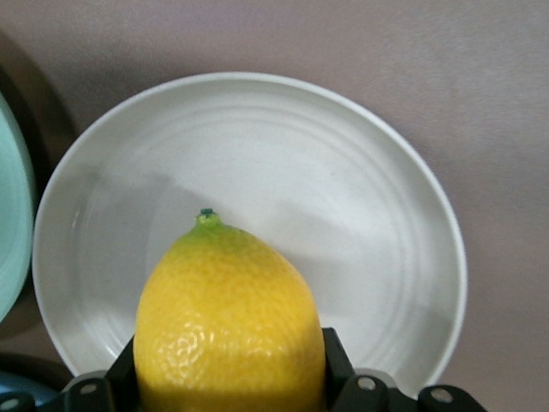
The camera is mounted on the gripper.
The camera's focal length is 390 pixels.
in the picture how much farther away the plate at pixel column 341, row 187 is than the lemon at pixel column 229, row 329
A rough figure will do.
~67 mm

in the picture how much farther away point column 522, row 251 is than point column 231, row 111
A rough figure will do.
~27 mm

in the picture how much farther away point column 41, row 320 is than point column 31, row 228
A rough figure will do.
~39 mm

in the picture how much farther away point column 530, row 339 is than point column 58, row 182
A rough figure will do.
~35 mm

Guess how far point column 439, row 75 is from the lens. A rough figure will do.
~177 mm

